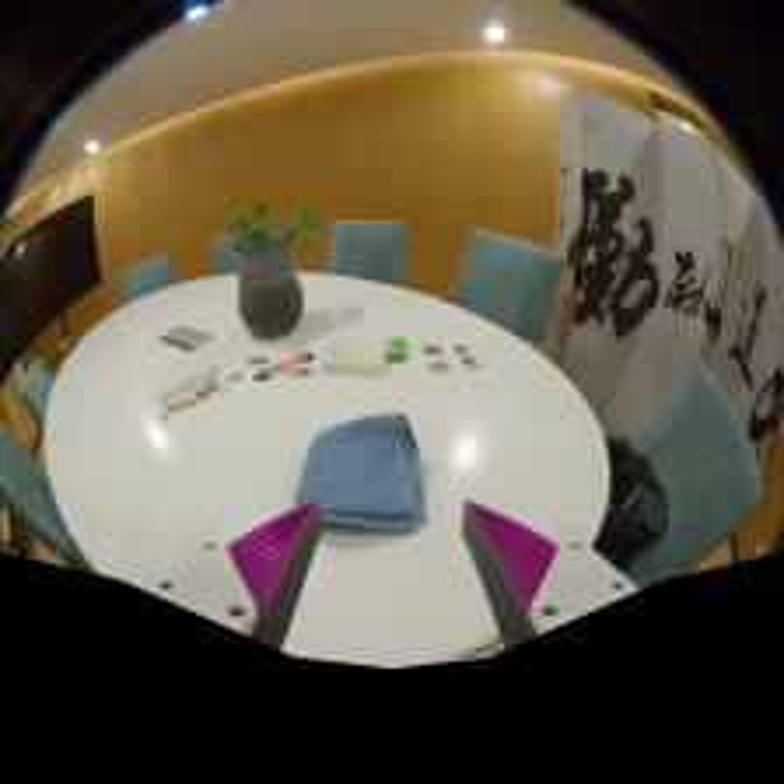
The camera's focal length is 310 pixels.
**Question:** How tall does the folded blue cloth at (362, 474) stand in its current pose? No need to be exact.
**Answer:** Its top is 8 cm up.

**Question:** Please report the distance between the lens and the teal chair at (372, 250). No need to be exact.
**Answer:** Depth: 160 cm.

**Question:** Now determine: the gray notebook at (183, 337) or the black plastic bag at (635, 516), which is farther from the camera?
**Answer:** the gray notebook

